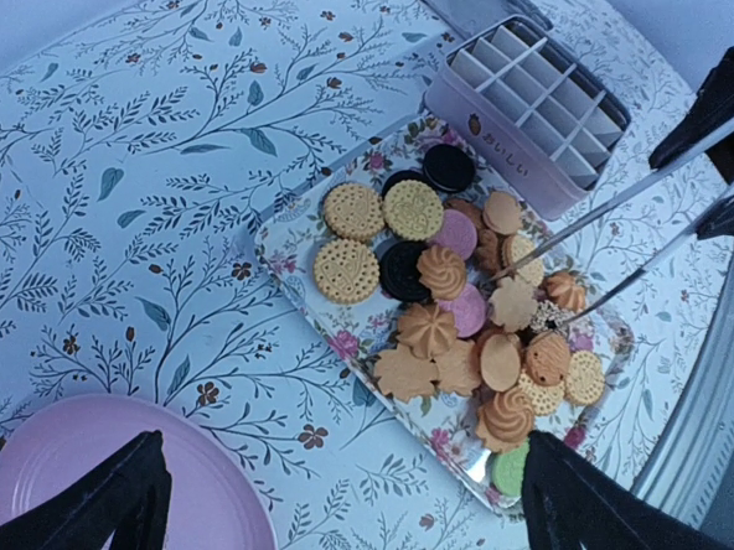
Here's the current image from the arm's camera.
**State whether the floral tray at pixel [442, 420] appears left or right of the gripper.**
right

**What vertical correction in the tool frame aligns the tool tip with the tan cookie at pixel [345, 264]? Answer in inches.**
down by 2.0 inches

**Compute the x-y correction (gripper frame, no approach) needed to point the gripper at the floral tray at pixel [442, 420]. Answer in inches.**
right by 2.7 inches / down by 5.7 inches

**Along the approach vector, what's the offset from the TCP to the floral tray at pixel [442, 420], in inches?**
approximately 5.4 inches

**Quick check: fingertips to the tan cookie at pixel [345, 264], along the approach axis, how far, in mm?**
approximately 201 millimeters

